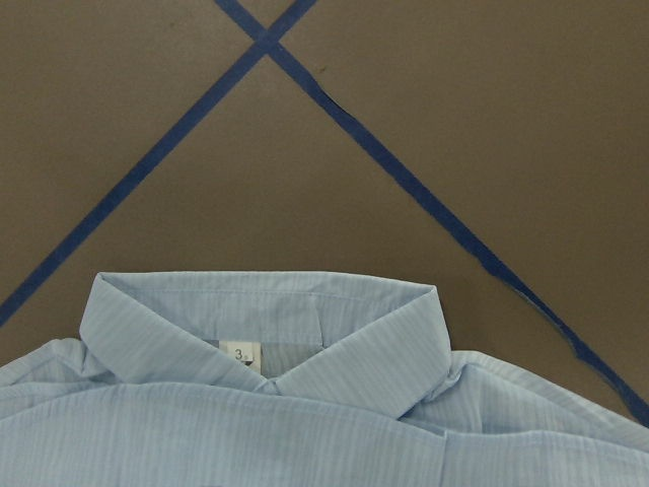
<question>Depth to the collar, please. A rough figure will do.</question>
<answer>Roughly 10 in from the viewpoint.</answer>
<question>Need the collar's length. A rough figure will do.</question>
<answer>It comes to about 7 in.</answer>
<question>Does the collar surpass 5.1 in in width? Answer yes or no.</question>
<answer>No</answer>
